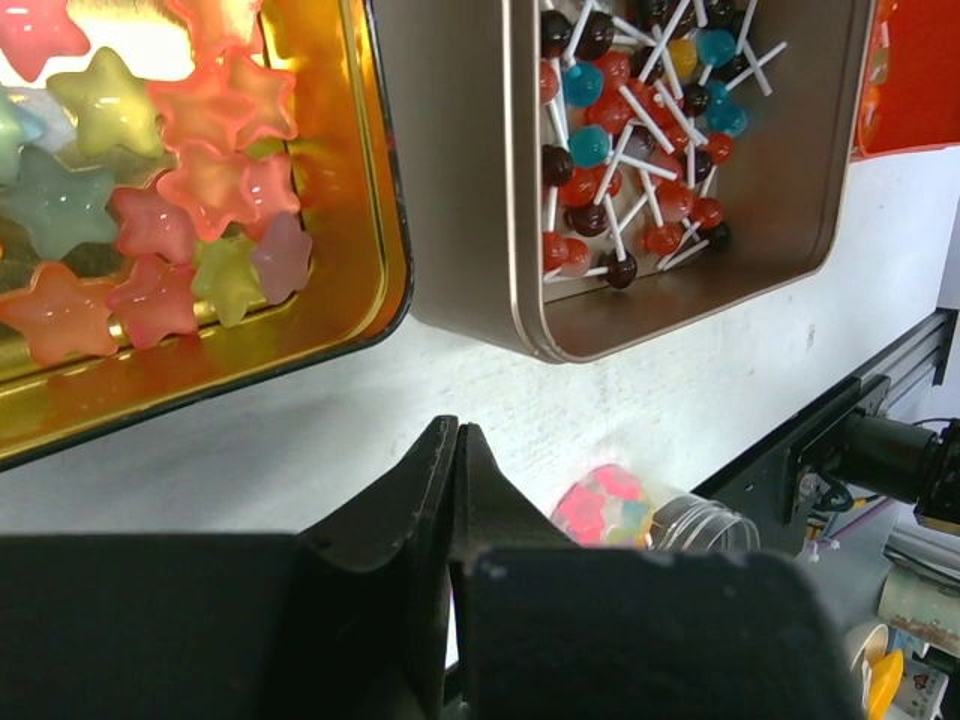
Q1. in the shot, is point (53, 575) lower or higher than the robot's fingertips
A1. lower

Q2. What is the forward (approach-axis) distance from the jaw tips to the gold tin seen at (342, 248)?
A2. 3.3 centimetres

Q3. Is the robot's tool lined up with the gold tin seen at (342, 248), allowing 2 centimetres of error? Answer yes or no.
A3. no

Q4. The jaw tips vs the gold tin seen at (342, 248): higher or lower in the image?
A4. lower

